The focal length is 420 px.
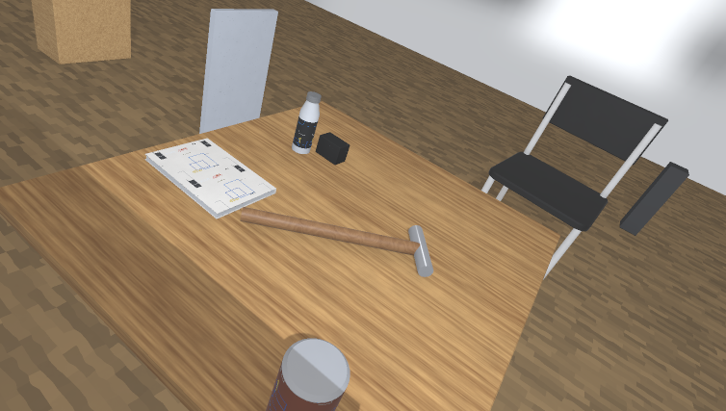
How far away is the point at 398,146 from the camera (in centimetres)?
112.6

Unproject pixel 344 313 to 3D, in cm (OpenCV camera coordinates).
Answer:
(-2.8, 15.8, 61.2)

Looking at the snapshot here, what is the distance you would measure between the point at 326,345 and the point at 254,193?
0.407m

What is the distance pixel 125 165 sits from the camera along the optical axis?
0.725 meters

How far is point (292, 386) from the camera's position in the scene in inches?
14.60

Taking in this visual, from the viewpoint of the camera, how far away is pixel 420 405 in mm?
532

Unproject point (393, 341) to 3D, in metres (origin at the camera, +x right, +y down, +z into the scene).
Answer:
(0.043, 0.193, 0.600)

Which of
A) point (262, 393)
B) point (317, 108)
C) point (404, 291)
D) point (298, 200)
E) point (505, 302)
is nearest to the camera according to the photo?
point (262, 393)

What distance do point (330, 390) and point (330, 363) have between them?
27 mm

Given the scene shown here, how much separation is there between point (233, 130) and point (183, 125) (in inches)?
57.19

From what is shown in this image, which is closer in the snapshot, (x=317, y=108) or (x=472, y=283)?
(x=472, y=283)

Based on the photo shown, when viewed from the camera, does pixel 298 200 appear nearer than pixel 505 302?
No

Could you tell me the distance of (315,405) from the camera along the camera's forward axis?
372 millimetres

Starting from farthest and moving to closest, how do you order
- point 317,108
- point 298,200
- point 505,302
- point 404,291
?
point 317,108 → point 298,200 → point 505,302 → point 404,291

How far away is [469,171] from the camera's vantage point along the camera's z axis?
9.217 feet

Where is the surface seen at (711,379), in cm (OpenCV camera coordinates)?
(148.3, 74.2, 185.6)

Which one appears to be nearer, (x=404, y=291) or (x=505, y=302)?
(x=404, y=291)

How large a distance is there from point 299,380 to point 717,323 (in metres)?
2.675

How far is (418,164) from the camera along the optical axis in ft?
3.539

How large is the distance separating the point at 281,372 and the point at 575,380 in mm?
1583

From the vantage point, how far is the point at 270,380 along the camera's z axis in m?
0.495

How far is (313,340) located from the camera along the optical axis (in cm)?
41.3

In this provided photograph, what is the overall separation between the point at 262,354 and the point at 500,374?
340mm
